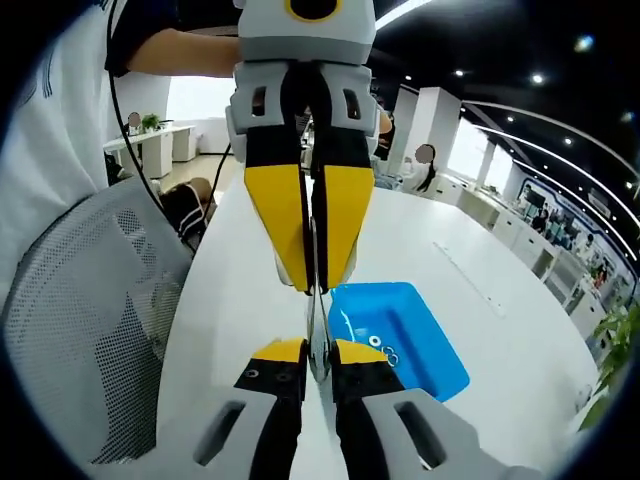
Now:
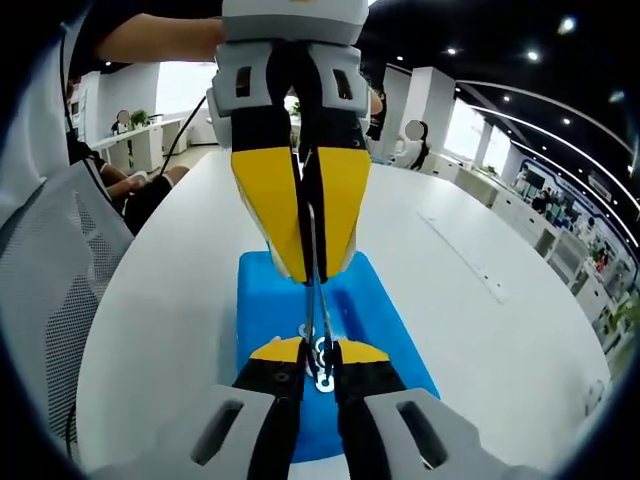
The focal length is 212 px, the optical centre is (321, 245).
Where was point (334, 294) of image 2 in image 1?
[386, 314]
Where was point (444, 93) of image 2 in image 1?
[450, 113]
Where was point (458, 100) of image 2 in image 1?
[463, 120]
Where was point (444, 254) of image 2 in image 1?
[457, 280]
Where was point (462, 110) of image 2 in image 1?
[466, 129]
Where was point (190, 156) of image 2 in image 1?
[200, 165]
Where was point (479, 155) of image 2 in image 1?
[481, 174]
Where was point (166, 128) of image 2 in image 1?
[177, 134]
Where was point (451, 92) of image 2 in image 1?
[457, 112]
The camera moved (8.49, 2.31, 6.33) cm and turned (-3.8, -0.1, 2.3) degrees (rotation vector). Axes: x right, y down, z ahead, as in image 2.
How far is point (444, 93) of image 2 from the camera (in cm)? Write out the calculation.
Same point in image 1: (450, 113)
Lens distortion: too large to triangulate
Depth by eye ≈ 284.9 cm
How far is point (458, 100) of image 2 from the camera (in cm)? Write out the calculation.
Same point in image 1: (463, 120)
Lens distortion: too large to triangulate
Depth by eye ≈ 326.2 cm
